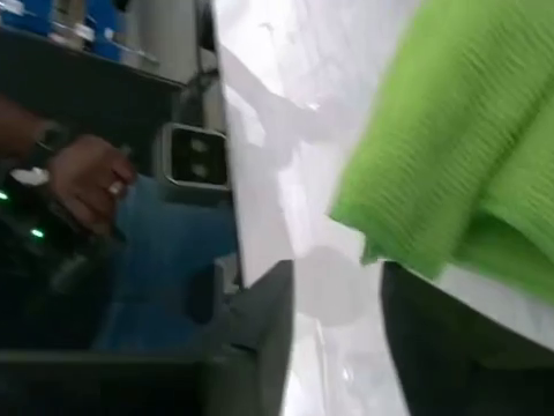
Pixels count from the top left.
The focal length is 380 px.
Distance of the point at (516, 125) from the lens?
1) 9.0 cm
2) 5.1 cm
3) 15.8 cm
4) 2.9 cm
1)

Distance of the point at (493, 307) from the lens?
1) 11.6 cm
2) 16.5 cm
1)

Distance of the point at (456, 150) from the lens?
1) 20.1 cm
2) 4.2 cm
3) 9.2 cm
3)

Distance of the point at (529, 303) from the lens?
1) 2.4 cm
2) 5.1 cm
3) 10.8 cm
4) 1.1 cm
3)

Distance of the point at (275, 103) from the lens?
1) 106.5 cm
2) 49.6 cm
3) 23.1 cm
3)

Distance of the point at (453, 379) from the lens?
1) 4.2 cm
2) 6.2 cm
2)

